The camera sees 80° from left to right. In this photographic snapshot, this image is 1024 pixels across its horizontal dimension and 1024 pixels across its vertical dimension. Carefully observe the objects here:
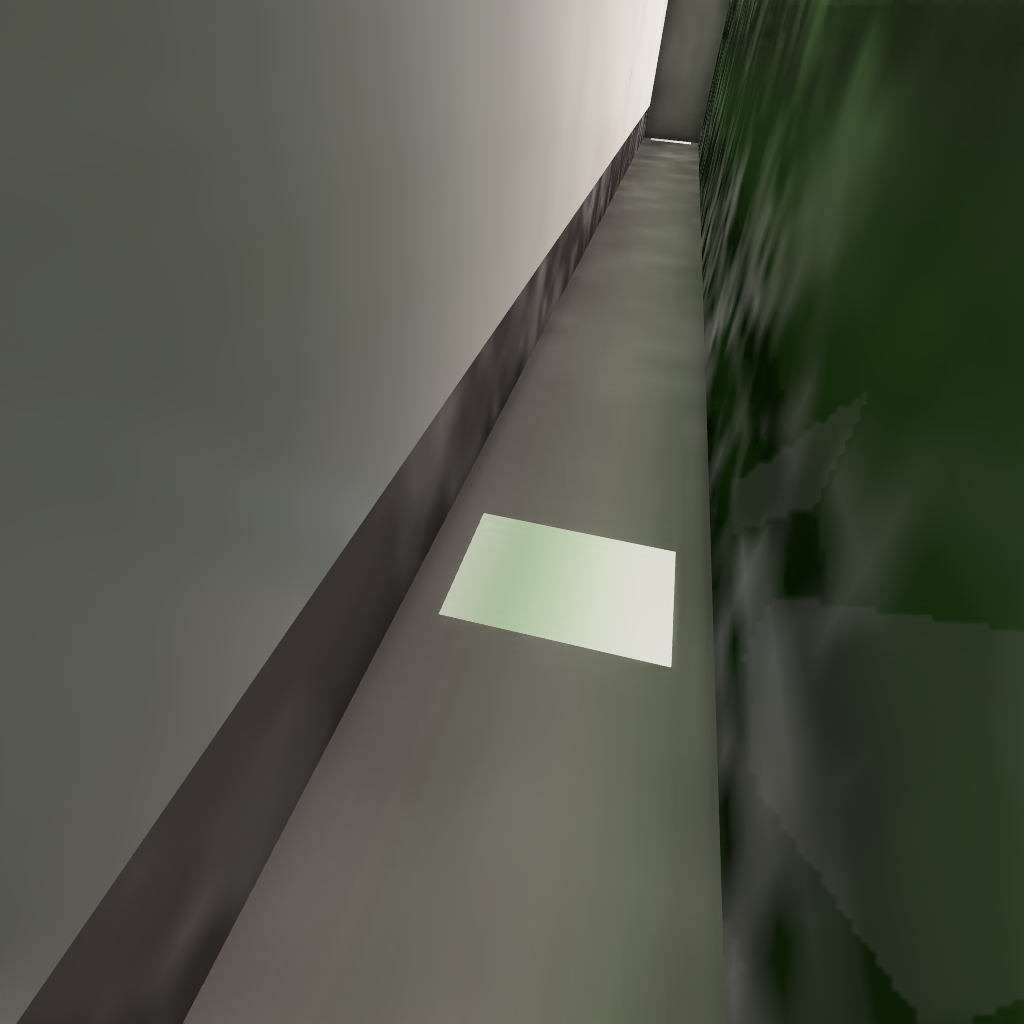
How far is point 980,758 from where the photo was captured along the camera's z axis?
0.062 metres

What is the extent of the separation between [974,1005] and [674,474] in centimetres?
21.9

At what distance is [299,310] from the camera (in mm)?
104

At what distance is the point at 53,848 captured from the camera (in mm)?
74

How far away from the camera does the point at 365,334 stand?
0.429 feet

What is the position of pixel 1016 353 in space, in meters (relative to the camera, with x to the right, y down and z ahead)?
(0.058, -0.018, 0.070)

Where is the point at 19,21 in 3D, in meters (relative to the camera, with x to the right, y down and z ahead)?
(-0.042, -0.042, 0.052)

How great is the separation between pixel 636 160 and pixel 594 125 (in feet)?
1.894

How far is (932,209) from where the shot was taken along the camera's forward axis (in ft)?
0.325

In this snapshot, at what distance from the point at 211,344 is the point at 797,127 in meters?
0.236

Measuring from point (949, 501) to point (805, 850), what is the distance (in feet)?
0.199

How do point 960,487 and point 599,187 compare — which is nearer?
point 960,487

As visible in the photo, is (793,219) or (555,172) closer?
(793,219)

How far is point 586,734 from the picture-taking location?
0.164 meters

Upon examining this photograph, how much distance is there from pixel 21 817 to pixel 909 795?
0.341 ft

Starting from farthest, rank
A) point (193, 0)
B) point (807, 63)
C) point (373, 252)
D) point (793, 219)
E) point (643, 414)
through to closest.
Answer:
point (643, 414) → point (807, 63) → point (793, 219) → point (373, 252) → point (193, 0)

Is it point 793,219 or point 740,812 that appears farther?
point 793,219

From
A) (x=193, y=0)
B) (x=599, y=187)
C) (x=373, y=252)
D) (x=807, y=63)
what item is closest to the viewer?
(x=193, y=0)

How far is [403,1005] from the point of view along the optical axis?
0.117 metres

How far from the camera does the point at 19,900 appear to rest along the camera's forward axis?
0.070 m

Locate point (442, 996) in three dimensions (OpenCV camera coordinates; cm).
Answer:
(-1.4, 9.5, 11.8)

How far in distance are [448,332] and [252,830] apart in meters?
0.142

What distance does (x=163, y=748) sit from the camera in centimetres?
9.1
